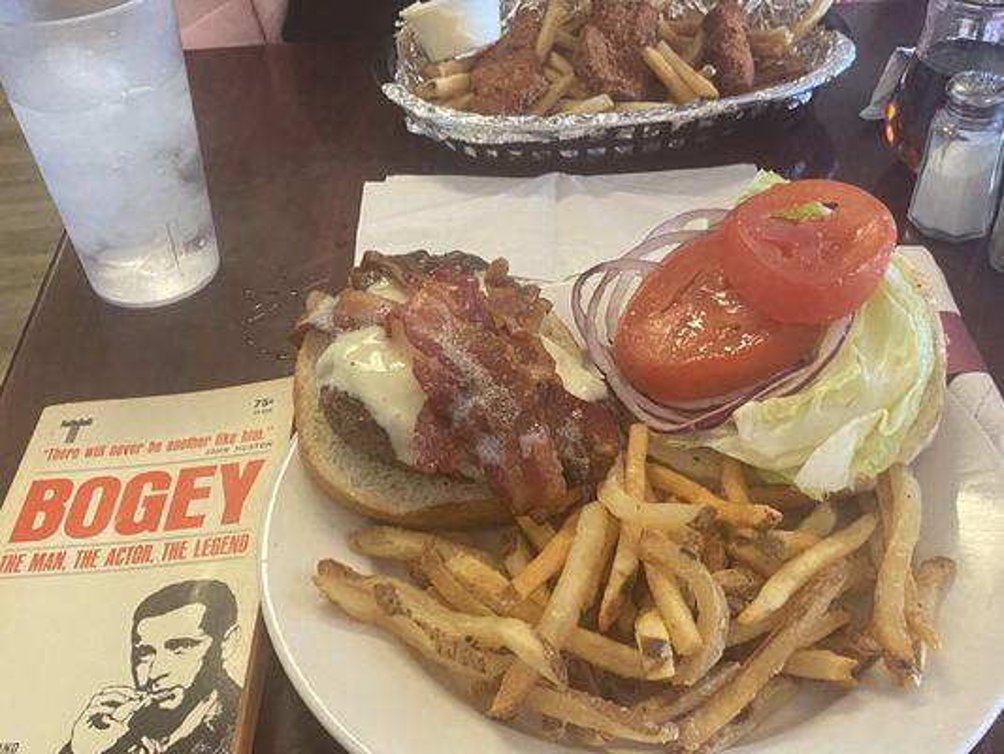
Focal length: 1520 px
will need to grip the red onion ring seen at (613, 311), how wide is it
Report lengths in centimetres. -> around 8.8 cm
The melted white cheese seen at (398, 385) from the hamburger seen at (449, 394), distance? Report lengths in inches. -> around 0.8 in
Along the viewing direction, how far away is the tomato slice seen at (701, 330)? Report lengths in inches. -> around 21.7 in
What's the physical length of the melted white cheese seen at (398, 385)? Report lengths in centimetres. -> around 10.1 cm
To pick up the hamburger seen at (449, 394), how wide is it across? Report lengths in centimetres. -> around 11.7 cm
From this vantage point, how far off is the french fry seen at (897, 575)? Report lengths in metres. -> around 0.469 m
